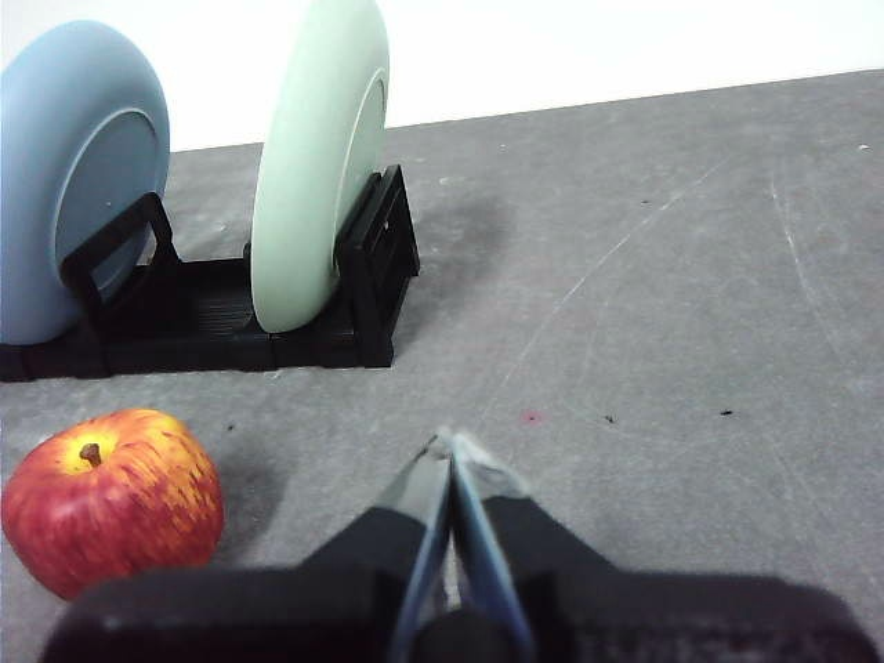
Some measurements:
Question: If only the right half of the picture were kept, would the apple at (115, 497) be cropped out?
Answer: yes

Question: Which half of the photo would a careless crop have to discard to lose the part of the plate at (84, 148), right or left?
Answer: left

